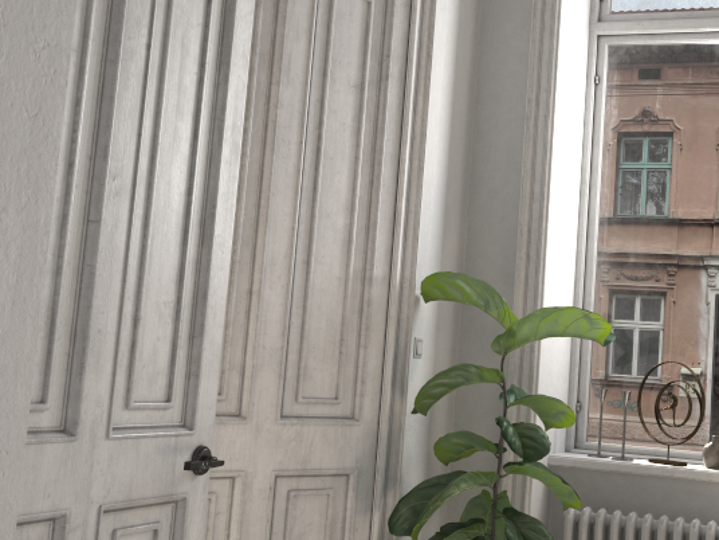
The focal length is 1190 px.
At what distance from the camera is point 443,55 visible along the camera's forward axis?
4.75 meters

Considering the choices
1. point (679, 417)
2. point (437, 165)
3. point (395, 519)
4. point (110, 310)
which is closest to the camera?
point (110, 310)

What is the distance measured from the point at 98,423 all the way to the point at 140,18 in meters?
1.00

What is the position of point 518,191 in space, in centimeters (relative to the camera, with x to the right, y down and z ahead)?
(67, -33, 496)

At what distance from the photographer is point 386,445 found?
14.4 ft

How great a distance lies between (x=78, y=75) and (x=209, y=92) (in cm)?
55

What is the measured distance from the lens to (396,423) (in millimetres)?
4407

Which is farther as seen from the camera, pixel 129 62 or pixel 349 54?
pixel 349 54

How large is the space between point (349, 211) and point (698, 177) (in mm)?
1762

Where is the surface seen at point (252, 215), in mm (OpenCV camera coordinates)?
(-353, -183, 4007)

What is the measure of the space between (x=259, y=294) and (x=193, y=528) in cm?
92

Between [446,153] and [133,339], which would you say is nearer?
[133,339]

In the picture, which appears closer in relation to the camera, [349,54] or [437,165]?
[349,54]

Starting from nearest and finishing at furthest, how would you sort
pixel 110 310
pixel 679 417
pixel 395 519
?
pixel 110 310 → pixel 395 519 → pixel 679 417

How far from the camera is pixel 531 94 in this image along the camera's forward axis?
4.95 metres

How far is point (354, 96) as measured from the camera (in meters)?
4.31

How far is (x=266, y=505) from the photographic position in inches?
158

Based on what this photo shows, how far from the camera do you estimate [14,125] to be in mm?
2588

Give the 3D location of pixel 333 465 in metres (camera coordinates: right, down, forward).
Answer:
(-0.09, 0.68, 4.21)

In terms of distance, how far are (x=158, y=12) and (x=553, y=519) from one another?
2919 millimetres

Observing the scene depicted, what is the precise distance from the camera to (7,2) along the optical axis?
8.37ft

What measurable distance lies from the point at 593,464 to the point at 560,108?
4.92 feet

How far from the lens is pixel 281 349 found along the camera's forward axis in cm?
406
